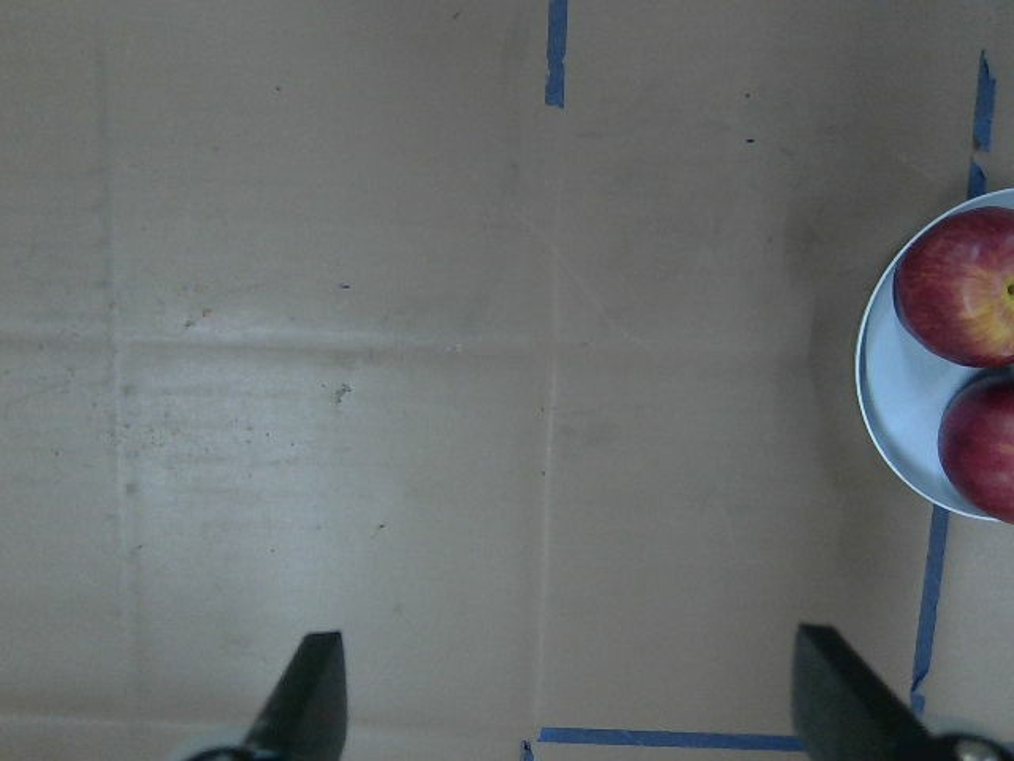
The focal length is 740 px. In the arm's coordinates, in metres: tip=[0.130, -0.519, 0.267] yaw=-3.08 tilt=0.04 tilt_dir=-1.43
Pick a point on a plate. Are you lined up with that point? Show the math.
Plate: at (907, 387)
Spot straight below the gripper: (536, 452)
Error right in the picture ≈ 0.210 m
Error up in the picture ≈ 0.033 m
Picture right, in the arm's axes = (cos(yaw), sin(yaw)) = (cos(-3.08), sin(-3.08)) = (-0.998, -0.062)
Picture up, in the arm's axes = (-sin(yaw), cos(yaw)) = (0.062, -0.998)
Move = error right · picture right + error up · picture up = 0.210 · (-0.998, -0.062) + 0.033 · (0.062, -0.998) = (-0.208, -0.046) m
Goal = tip + move = (0.130, -0.519) + (-0.208, -0.046) = (-0.078, -0.565) m
Distance to move = √((-0.208)² + (-0.046)²) = 0.213 m
Lined up (within 0.02 m)? 0.213 ≥ 0.02, so no
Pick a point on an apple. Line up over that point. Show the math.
Apple: at (956, 270)
Spot straight below the gripper: (536, 452)
Error right in the picture ≈ 0.200 m
Error up in the picture ≈ 0.094 m
Picture right, in the arm's axes = (cos(yaw), sin(yaw)) = (cos(-3.08), sin(-3.08)) = (-0.998, -0.062)
Picture up, in the arm's axes = (-sin(yaw), cos(yaw)) = (0.062, -0.998)
Move = error right · picture right + error up · picture up = 0.200 · (-0.998, -0.062) + 0.094 · (0.062, -0.998) = (-0.194, -0.106) m
Goal = tip + move = (0.130, -0.519) + (-0.194, -0.106) = (-0.064, -0.625) m
Distance to move = √((-0.194)² + (-0.106)²) = 0.221 m
Lined up to begin with (within 0.02 m)? 0.221 ≥ 0.02, so no
